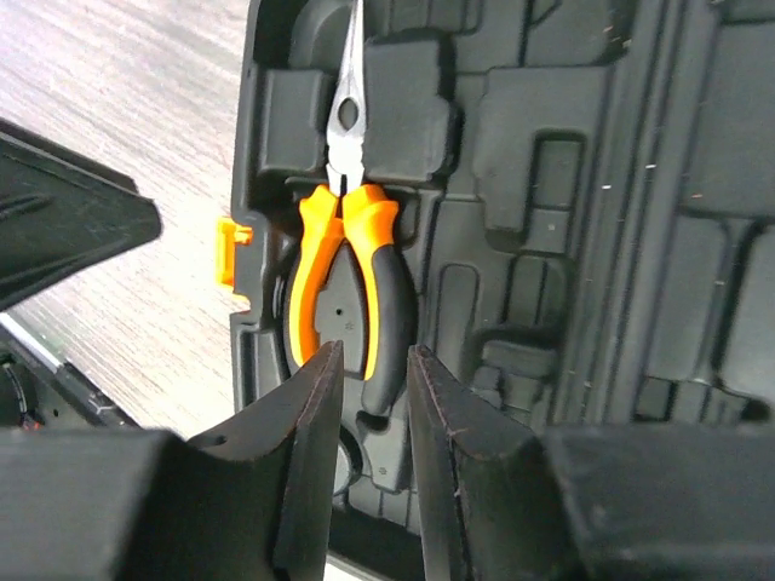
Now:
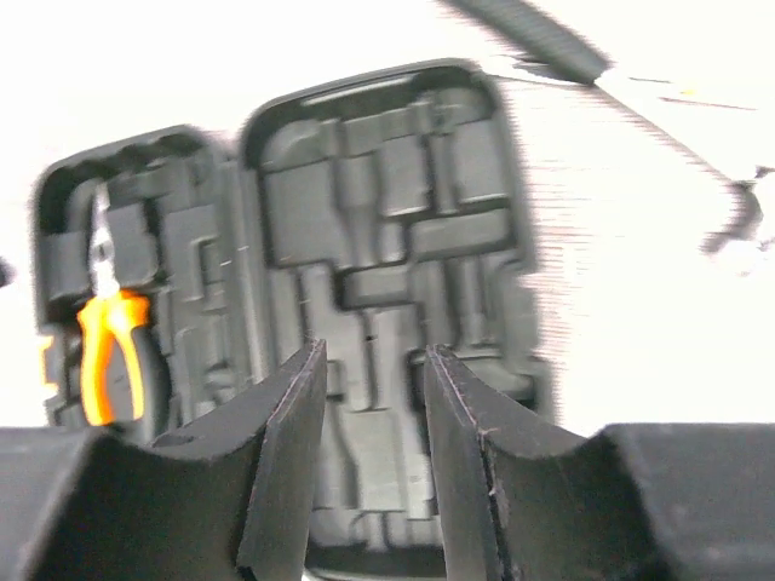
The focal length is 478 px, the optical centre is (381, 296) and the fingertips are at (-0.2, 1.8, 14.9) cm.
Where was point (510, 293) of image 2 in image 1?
out of view
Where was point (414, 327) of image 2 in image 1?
out of view
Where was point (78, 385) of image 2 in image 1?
[281, 304]
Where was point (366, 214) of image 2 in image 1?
out of view
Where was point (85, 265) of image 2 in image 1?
[321, 130]
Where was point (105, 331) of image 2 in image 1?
[334, 238]
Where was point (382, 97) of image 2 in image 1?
out of view
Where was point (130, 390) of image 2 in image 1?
[363, 334]
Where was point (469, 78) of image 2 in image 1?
out of view
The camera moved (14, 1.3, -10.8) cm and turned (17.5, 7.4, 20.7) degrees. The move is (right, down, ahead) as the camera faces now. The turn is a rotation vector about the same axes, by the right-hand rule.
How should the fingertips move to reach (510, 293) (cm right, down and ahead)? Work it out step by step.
Match in image 1: out of view, so can't triangulate
Estimated depth ~ 22.6 cm
Right of the camera = (x - centre x) * depth / focal length = (510 - 381) * 22.6 / 478 = 6.1 cm
Down from the camera = (y - centre y) * depth / focal length = (293 - 296) * 22.6 / 478 = -0.1 cm
Offset = (right, down, depth) - fingertips = (6.1, -0.1, 22.6) - (-0.2, 1.8, 14.9) = (6.3, -1.9, 7.7) cm
If I closed now, would that point be between the fingertips? no
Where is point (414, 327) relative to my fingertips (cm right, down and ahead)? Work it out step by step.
Match in image 1: out of view, so can't triangulate
Estimated depth ~ 23.8 cm
Right of the camera = (x - centre x) * depth / focal length = (414 - 381) * 23.8 / 478 = 1.6 cm
Down from the camera = (y - centre y) * depth / focal length = (327 - 296) * 23.8 / 478 = 1.5 cm
Offset = (right, down, depth) - fingertips = (1.6, 1.5, 23.8) - (-0.2, 1.8, 14.9) = (1.8, -0.3, 8.9) cm
If I closed now, would that point be between the fingertips? no
